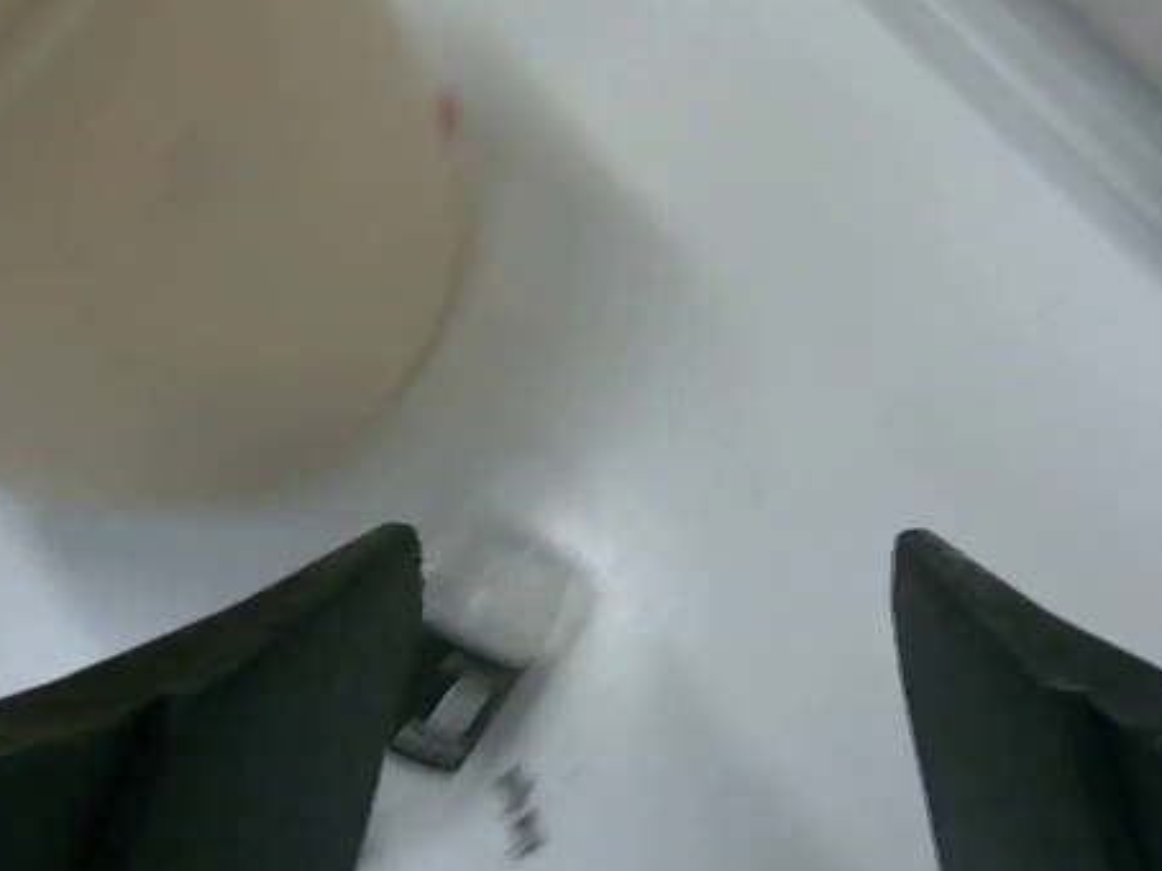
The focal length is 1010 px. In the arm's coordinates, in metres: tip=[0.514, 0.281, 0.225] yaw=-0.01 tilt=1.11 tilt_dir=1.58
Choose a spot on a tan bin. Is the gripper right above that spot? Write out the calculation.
Tan bin: pixel (152, 221)
Going straight down, the gripper lands at: (694, 617)
Offset right in the picture: about -0.106 m
Offset up in the picture: about 0.069 m
Picture right, in the arm's axes = (cos(yaw), sin(yaw)) = (cos(-0.01), sin(-0.01)) = (1.000, -0.010)
Picture up, in the arm's axes = (-sin(yaw), cos(yaw)) = (0.010, 1.000)
Move = offset right * picture right + offset up * picture up = -0.106 * (1.000, -0.010) + 0.069 * (0.010, 1.000) = (-0.105, 0.070) m
New position = tip + move = (0.514, 0.281) + (-0.105, 0.070) = (0.409, 0.351) m
Distance to move = sqrt((-0.105)^2 + 0.070^2) = 0.126 m
Lined up (within 0.02 m)? 0.126 >= 0.02, so no
